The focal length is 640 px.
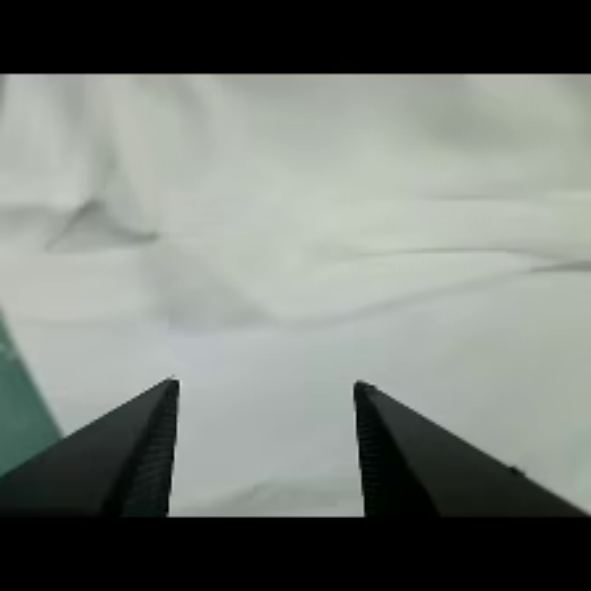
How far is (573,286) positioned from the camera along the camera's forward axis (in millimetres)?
299

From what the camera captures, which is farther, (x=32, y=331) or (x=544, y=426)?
(x=544, y=426)

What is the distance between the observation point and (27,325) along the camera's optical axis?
237mm

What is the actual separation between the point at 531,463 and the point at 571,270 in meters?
0.138

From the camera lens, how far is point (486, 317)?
11.62 inches

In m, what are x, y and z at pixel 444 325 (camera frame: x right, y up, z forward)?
(0.078, -0.009, 0.291)

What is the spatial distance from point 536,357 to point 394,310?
9.6 centimetres

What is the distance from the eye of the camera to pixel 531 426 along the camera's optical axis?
1.162 ft

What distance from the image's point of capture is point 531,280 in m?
0.289

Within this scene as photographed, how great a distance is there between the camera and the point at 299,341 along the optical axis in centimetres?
27.3

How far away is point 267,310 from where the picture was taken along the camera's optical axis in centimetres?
25.8

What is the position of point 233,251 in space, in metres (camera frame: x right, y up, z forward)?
(-0.016, 0.020, 0.240)

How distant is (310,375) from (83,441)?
0.207m

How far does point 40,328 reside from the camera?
0.783ft

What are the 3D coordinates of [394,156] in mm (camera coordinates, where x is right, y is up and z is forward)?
(44, 55, 232)

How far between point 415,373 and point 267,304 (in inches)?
3.56

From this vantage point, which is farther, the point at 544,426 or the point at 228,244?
the point at 544,426

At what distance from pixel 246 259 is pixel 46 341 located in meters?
0.083

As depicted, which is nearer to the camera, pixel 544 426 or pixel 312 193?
pixel 312 193

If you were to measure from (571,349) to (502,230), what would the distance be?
0.324ft

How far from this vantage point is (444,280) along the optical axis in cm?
27.4
